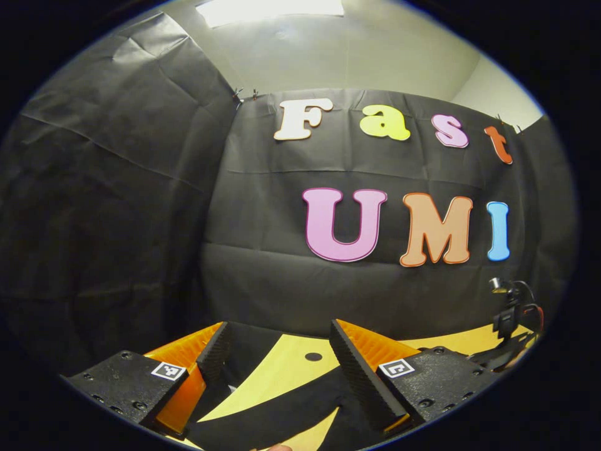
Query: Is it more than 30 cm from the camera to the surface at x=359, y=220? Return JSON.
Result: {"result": true}
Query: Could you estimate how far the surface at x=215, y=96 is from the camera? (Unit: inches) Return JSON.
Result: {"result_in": 28}
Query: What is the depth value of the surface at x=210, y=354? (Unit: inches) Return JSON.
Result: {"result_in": 3}
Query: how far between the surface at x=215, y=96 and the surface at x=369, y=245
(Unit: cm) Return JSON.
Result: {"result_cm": 103}
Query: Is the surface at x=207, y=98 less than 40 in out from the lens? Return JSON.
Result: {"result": true}
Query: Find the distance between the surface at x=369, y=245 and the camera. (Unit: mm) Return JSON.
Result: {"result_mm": 686}
